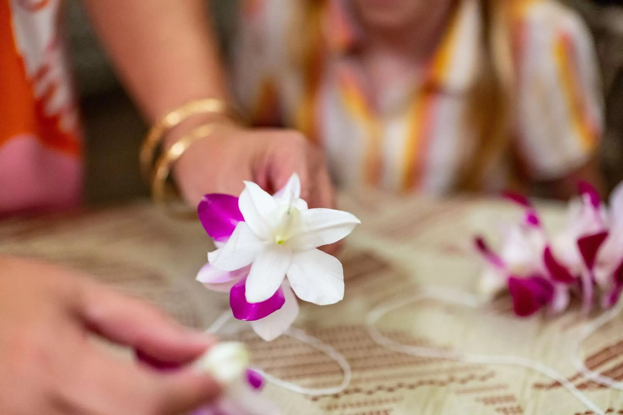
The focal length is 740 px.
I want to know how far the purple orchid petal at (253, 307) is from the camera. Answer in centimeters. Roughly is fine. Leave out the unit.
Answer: 30
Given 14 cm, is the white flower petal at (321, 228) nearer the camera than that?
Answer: no
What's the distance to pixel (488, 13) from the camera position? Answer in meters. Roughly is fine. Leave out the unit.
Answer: 0.59
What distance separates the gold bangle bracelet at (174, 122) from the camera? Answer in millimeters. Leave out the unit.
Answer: 439
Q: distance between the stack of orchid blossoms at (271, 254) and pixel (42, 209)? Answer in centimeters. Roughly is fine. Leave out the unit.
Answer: 24
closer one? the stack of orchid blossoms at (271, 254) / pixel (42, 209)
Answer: stack of orchid blossoms at (271, 254)
